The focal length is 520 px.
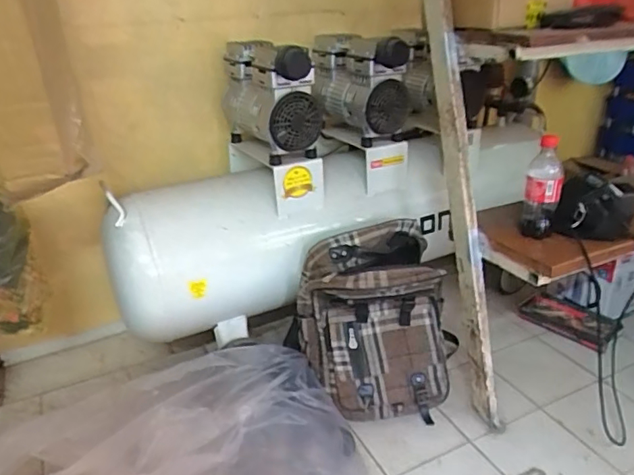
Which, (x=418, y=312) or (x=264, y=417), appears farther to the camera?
(x=418, y=312)

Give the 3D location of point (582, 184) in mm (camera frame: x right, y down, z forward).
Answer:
(538, -108, 1057)

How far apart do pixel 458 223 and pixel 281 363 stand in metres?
0.45

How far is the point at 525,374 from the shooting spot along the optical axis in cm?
120.3

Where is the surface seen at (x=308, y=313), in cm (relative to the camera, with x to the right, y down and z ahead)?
(-1.8, 16.6, 113.6)

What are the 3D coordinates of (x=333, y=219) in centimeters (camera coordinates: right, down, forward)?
(3.8, -4.3, 123.7)

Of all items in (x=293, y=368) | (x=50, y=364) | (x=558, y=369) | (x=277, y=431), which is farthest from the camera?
(x=50, y=364)

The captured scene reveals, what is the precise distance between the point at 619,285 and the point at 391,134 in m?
0.67

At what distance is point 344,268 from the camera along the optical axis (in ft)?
3.48

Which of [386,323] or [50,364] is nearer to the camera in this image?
[386,323]

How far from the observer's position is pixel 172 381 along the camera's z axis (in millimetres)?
947

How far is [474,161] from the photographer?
4.266 feet

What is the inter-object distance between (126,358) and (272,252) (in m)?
0.53

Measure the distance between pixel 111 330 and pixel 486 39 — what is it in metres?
1.14

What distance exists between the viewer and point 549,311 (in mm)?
1341

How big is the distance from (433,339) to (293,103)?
576 millimetres

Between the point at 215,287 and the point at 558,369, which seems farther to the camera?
the point at 558,369

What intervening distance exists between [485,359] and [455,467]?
0.715ft

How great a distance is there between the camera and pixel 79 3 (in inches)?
43.31

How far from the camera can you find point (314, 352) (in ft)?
3.71

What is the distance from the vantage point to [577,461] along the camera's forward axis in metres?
0.98

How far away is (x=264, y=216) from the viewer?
3.712 ft

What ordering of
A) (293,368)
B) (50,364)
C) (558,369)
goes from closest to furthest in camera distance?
(293,368) → (558,369) → (50,364)
